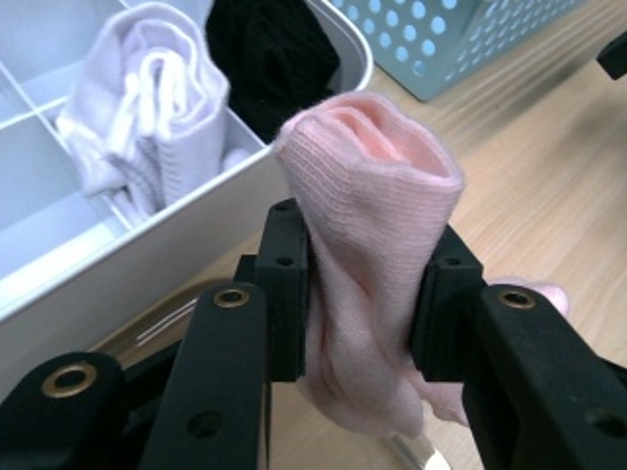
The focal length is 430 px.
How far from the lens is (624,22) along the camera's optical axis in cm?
37.6

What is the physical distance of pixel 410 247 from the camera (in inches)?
3.14

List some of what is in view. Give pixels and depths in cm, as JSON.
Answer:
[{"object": "rolled pink sock", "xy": [367, 224], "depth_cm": 8.0}, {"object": "white sock", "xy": [149, 108], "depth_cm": 15.8}, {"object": "black sock", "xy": [267, 51], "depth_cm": 16.4}]

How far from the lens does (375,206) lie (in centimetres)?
7.7

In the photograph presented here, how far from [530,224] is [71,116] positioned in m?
0.24

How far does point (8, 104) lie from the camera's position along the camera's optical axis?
228 millimetres

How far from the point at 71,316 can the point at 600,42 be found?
43.2 centimetres

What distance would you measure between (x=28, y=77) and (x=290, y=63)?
160 millimetres

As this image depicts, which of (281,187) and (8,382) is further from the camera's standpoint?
(281,187)

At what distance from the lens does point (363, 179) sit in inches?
3.00

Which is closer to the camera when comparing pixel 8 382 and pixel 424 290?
pixel 424 290

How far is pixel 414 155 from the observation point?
0.09 meters

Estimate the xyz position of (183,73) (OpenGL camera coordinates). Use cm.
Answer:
(-5.0, 6.3, -16.5)

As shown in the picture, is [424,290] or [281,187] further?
[281,187]

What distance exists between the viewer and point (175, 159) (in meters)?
0.15

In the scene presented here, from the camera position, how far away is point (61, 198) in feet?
0.68

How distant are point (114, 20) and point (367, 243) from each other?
140 millimetres

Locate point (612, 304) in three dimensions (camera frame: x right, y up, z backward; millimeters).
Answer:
(167, -39, -233)
